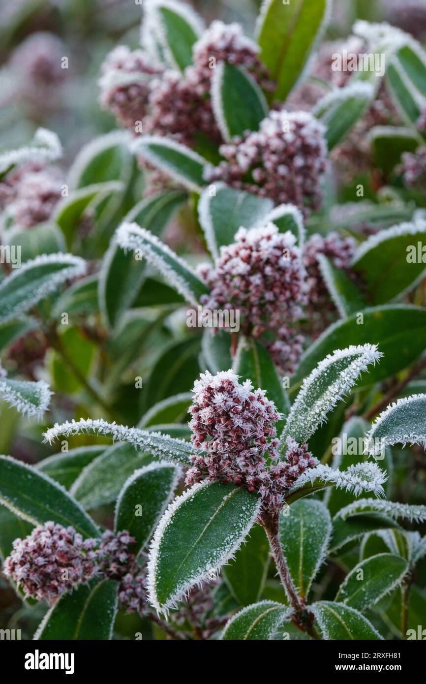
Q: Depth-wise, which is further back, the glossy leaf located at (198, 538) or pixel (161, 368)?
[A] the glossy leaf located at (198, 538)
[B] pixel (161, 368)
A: B
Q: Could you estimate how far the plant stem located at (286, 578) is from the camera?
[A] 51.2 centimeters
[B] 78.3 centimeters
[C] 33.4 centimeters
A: A
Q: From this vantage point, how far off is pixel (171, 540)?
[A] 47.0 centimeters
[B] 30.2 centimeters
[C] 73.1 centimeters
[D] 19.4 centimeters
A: A
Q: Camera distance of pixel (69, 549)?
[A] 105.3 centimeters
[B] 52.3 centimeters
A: B
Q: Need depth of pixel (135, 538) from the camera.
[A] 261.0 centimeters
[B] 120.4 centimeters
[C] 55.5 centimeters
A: C
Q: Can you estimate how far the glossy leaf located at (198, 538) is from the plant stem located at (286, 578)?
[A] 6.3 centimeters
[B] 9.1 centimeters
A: A
